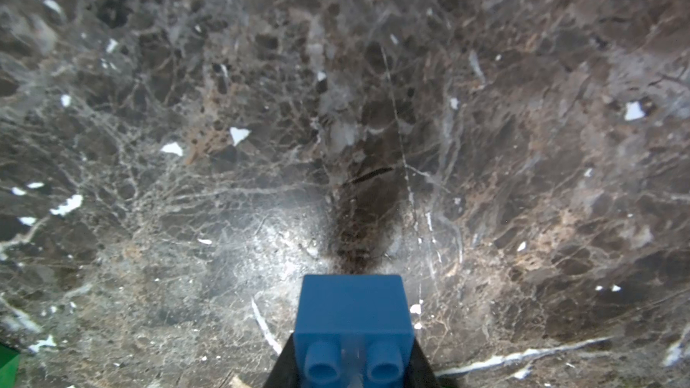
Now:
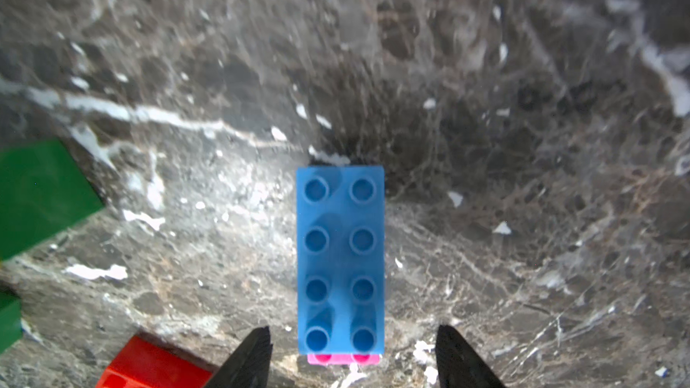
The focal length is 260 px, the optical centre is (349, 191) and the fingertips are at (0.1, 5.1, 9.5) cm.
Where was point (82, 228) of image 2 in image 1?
[27, 375]
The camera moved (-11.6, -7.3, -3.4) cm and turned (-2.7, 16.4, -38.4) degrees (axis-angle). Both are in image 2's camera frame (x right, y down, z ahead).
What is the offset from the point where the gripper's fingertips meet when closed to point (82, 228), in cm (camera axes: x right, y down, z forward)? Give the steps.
Match in image 1: (27, 375)
Lens distortion: small
Corrected for the turn = (27, 375) rotated by (2.7, -16.4, 38.4) degrees = (-368, 44)
Parallax in x = -368 - 82 = -450 px
Pixels from centre = -368 - 349 = -717 px
Depth = (focal length * move right - pixels from centre * move ahead) / parallax = (260 * (-11.6) - (-717) * (-3.4)) / (-450) = (-3016 - 2437.8) / (-450) = -5453.8 / (-450) = 12.1 cm
Right of the camera = (x - centre x) * depth / focal length = (82 - 349) * 12.1 / 260 = -12.4 cm
Down from the camera = (y - centre y) * depth / focal length = (228 - 191) * 12.1 / 260 = 1.7 cm
Offset = (right, down, depth) - fingertips = (-12.4, 1.7, 12.1) - (0.1, 5.1, 9.5) = (-12.5, -3.4, 2.6) cm
If I closed now, would that point be between the fingertips? no
